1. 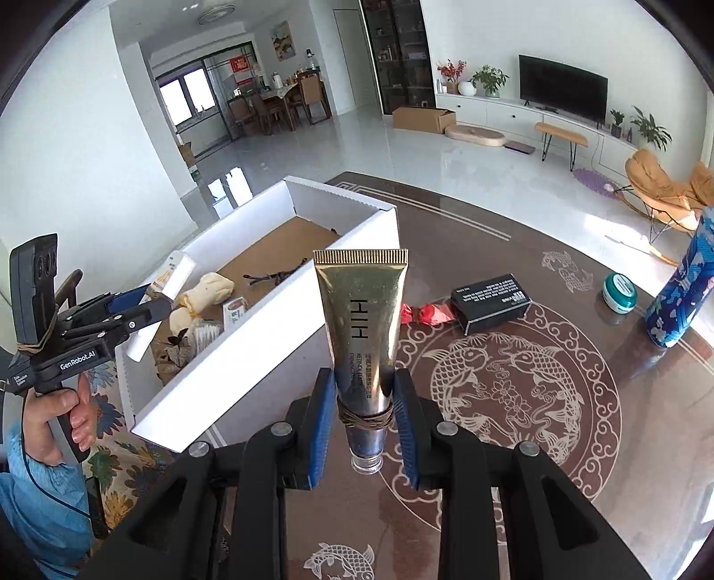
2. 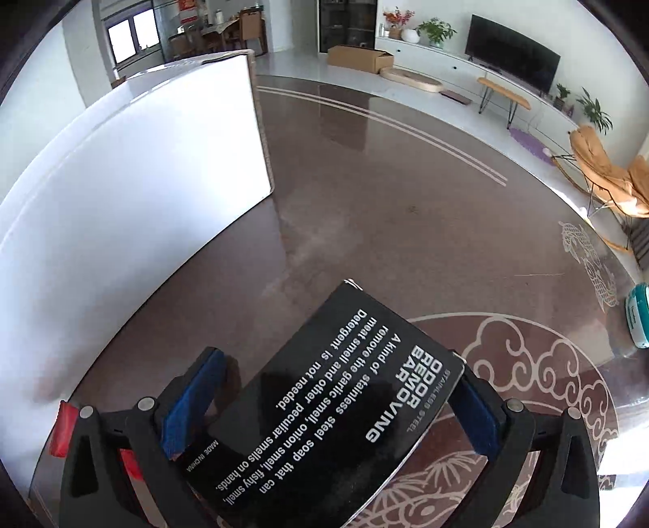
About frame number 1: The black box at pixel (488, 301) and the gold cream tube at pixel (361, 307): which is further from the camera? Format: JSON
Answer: {"value": "black box"}
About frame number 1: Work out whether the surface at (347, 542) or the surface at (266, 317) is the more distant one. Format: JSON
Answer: {"value": "surface at (266, 317)"}
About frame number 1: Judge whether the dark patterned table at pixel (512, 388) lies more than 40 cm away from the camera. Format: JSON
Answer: {"value": false}
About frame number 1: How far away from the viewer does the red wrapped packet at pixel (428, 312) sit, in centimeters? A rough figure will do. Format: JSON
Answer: {"value_cm": 36}
